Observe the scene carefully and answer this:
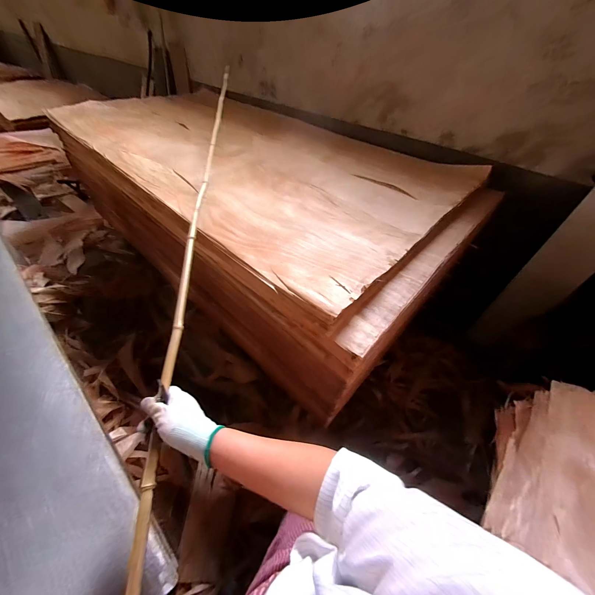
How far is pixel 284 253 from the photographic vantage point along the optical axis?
0.83m

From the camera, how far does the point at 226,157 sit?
1.30 metres

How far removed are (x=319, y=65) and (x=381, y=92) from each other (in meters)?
0.55

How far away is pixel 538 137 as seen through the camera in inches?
50.07

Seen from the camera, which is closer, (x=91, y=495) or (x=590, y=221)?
(x=91, y=495)

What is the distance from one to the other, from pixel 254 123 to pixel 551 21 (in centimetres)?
156.9

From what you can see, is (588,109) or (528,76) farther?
(528,76)

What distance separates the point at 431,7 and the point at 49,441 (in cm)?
237.4

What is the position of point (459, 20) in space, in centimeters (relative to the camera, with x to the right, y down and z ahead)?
(81.3, -139.0, 128.5)

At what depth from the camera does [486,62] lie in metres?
1.28

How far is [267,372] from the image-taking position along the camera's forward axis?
1.35 meters

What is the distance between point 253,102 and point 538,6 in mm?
1921

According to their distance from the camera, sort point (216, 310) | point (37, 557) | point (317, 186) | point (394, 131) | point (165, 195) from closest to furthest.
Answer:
point (37, 557), point (165, 195), point (317, 186), point (216, 310), point (394, 131)

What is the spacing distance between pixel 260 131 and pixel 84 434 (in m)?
1.82

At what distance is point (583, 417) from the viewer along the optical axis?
70.2 centimetres

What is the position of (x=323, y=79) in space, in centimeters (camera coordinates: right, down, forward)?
(18.9, -158.8, 186.4)

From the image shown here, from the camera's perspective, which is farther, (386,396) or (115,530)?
(386,396)

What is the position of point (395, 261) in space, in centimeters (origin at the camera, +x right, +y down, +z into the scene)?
(30.9, -11.4, 80.6)

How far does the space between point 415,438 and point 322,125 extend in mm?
2257

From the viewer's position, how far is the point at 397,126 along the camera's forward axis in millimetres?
1668

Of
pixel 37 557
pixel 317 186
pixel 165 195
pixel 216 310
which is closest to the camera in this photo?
pixel 37 557

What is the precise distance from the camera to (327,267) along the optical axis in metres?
0.79

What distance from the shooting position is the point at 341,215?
98.5 cm
